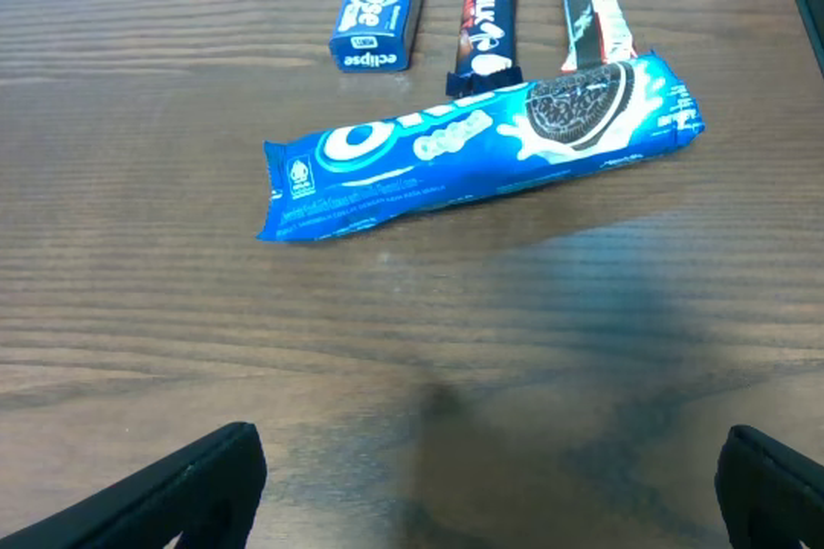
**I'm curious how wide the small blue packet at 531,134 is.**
1.6 inches.

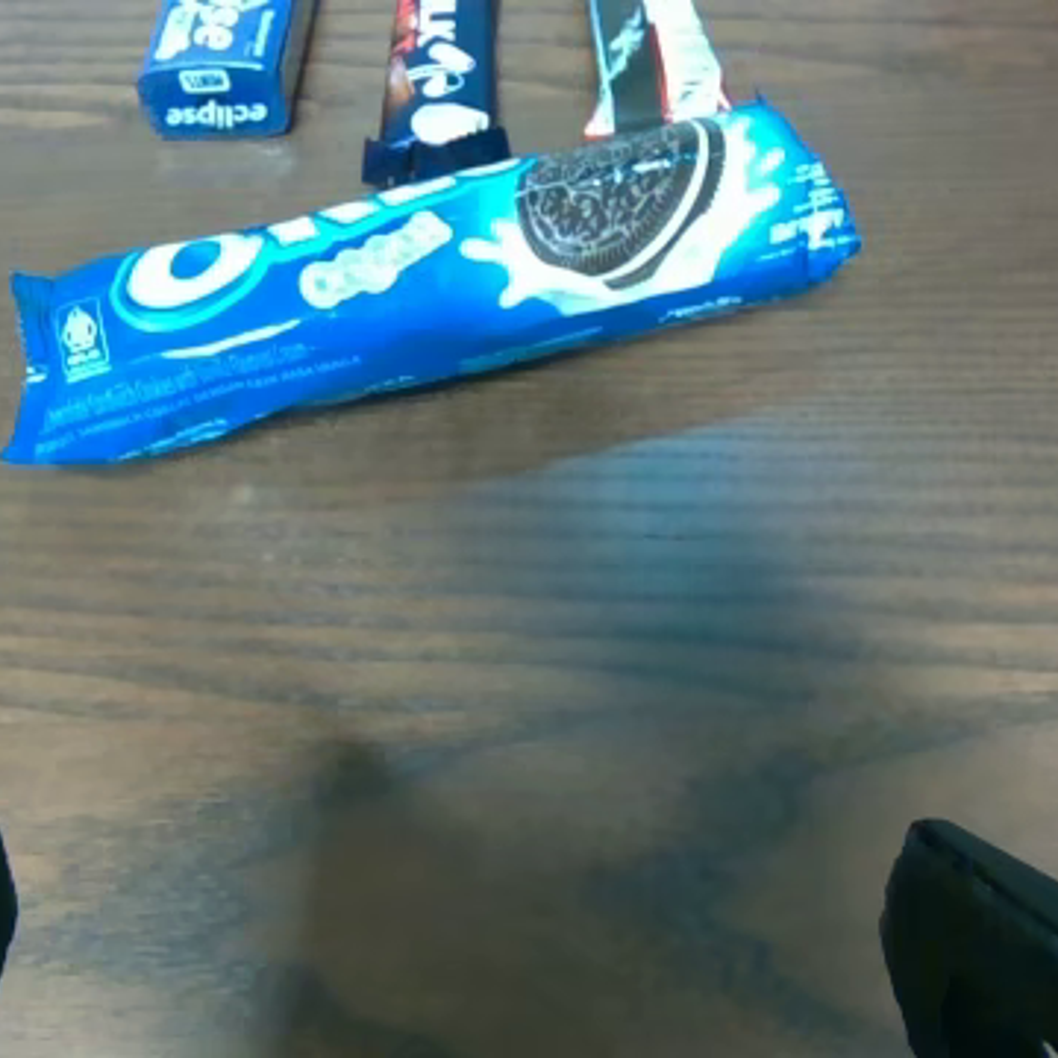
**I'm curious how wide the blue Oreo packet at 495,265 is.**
1.6 inches.

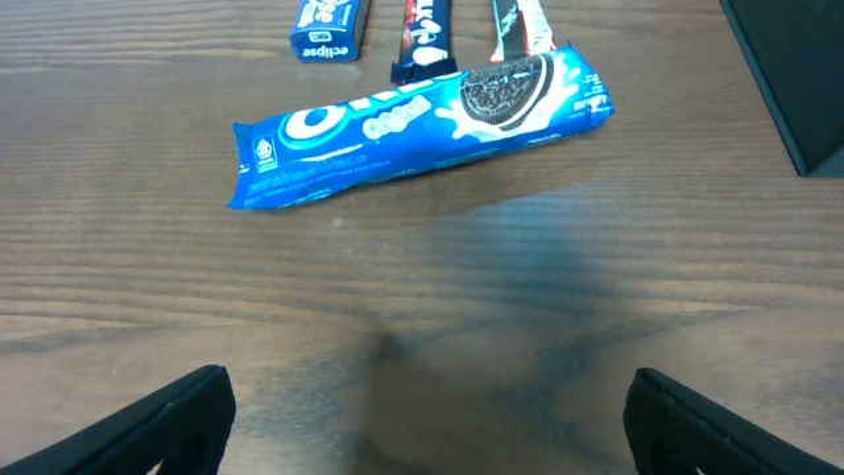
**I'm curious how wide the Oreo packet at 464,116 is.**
1.5 inches.

